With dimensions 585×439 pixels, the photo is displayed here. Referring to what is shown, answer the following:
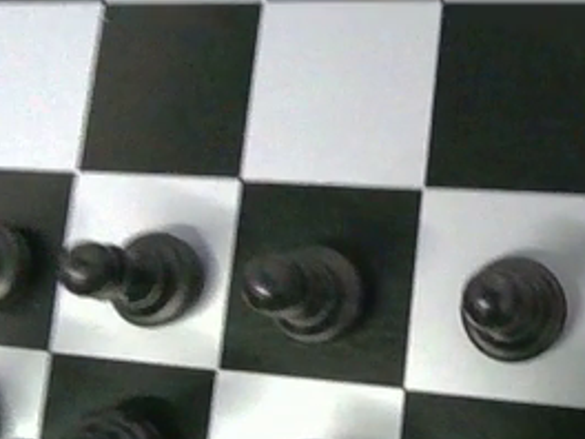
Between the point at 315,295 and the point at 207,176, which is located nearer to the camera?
the point at 315,295

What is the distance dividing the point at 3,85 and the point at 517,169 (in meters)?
0.097

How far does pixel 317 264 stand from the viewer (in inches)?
5.17

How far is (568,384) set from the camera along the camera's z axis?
12.2 cm

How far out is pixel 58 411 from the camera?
6.05 inches

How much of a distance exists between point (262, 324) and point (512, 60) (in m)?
0.058

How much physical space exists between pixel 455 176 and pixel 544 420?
40 millimetres

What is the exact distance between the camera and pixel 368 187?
13.9 cm

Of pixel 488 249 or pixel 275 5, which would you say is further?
pixel 275 5

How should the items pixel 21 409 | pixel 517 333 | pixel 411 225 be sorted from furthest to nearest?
pixel 21 409
pixel 411 225
pixel 517 333

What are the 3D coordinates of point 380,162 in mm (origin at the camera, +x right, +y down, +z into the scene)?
(14, -9, 139)

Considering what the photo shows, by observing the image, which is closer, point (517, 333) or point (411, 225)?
point (517, 333)

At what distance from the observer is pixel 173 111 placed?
0.510ft

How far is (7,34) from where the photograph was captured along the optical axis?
6.77 inches

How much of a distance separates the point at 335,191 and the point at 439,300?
0.082 ft

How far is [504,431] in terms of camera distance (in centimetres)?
12.5

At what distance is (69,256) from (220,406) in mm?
34

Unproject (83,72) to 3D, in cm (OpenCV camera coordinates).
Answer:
(-3.7, -2.6, 16.4)

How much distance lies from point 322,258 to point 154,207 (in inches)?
1.38

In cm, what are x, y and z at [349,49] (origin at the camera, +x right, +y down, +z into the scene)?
(1.0, -2.8, 14.5)

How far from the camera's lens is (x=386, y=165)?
0.456ft

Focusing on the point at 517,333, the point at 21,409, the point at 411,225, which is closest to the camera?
the point at 517,333

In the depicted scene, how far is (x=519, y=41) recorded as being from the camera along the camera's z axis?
0.134m
